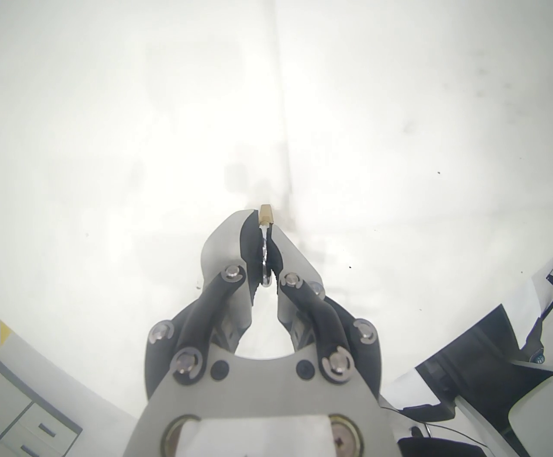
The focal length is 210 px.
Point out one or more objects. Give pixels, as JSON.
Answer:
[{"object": "steel shackle", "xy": [264, 261]}]

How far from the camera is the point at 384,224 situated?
0.174 m

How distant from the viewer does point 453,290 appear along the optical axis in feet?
0.641

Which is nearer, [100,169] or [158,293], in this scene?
[100,169]

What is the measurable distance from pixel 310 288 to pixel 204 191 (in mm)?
116

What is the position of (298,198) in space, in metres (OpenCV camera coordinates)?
(0.024, -0.024, 0.166)

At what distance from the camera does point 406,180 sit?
0.539ft

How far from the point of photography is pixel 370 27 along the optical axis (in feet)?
0.441

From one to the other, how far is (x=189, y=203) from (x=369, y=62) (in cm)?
16.9

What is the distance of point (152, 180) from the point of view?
159mm

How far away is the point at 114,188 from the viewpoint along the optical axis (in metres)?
0.159

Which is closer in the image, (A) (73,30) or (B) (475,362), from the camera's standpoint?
(A) (73,30)

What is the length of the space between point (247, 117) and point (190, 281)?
0.142 meters

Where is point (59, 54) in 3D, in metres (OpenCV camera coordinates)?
(-0.153, -0.128, 0.132)

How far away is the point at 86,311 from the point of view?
189 millimetres

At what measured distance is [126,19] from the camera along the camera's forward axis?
0.422 ft

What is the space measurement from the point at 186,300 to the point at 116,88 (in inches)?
6.96

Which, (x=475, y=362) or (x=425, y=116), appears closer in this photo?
(x=425, y=116)
